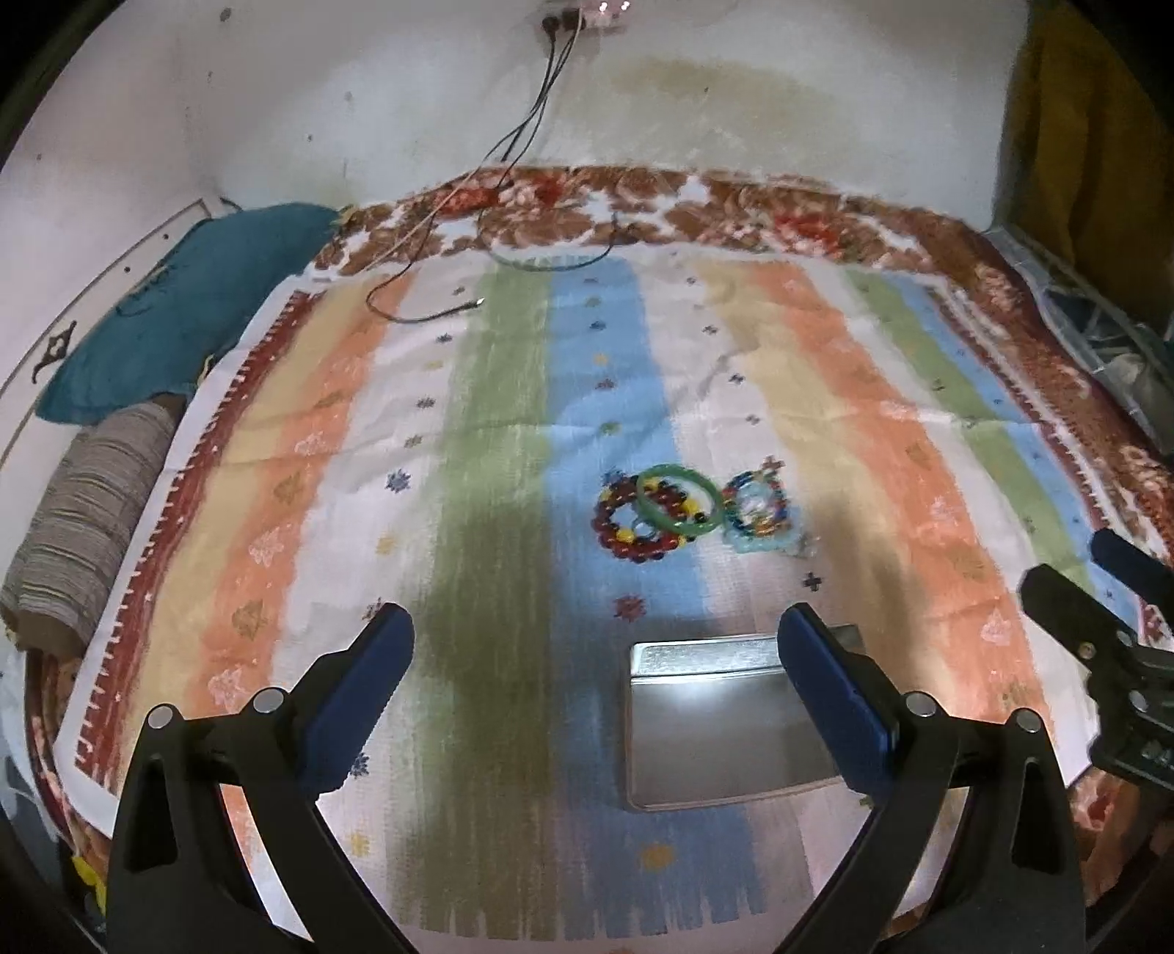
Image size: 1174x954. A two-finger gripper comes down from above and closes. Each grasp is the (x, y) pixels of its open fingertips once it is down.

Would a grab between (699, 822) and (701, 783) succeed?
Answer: Yes

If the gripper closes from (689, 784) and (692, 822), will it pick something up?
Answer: Yes

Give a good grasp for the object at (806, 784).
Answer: [[740, 778], [743, 819]]

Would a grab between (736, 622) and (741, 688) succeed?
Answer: Yes

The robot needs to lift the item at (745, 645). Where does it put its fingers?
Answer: [[707, 635], [710, 679]]

